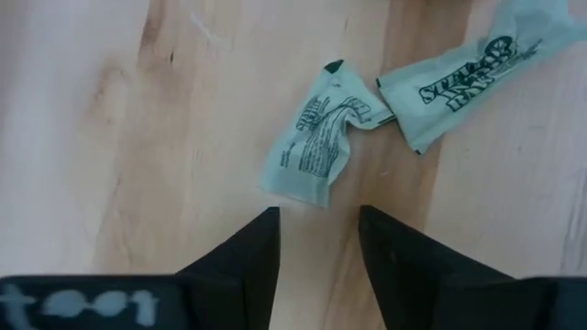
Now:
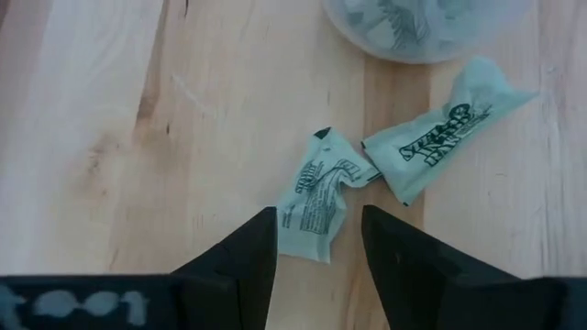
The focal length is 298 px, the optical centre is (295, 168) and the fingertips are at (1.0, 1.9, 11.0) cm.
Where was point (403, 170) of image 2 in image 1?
[420, 115]
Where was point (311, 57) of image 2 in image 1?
out of view
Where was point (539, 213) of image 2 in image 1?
[577, 176]
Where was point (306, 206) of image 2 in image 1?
[307, 145]
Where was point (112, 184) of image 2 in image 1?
[116, 114]
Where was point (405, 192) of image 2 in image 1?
[419, 139]
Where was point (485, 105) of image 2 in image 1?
[533, 41]
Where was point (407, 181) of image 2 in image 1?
[423, 126]
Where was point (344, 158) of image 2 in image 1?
[354, 95]
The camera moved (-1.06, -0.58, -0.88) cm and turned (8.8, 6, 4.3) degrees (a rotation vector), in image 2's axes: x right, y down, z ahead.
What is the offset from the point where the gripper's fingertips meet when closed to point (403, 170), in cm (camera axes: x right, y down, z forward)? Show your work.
Match in image 1: (420, 115)
Lens distortion: small
Corrected for the turn = (420, 115) rotated by (-8.8, -6, -4.3) degrees = (381, 155)
Parallax in x = 381 − 403 = -22 px
Pixels from centre = 381 − 295 = 86 px
Depth = (focal length × move right − pixels from centre × move ahead) ÷ parallax = (298 × (-1.06) − 86 × (-0.88)) ÷ (-22) = (-315.88 − (-75.68)) ÷ (-22) = -240.2 ÷ (-22) = 10.9 cm
Right of the camera = (x − centre x) × depth ÷ focal length = (403 − 295) × 10.9 ÷ 298 = 4.0 cm
Down from the camera = (y − centre y) × depth ÷ focal length = (170 − 168) × 10.9 ÷ 298 = 0.1 cm
Offset = (right, down, depth) − fingertips = (4.0, 0.1, 10.9) − (1.0, 1.9, 11.0) = (3.0, -1.8, -0.1) cm
Between the fingers? maybe
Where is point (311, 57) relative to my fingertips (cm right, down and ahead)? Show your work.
Match in image 1: out of view, so can't triangulate
Depth ≈ 12.9 cm
Right of the camera = (x − centre x) × depth ÷ focal length = (311 − 295) × 12.9 ÷ 298 = 0.7 cm
Down from the camera = (y − centre y) × depth ÷ focal length = (57 − 168) × 12.9 ÷ 298 = -4.8 cm
Offset = (right, down, depth) − fingertips = (0.7, -4.8, 12.9) − (1.0, 1.9, 11.0) = (-0.3, -6.7, 1.9) cm
Between the fingers? no
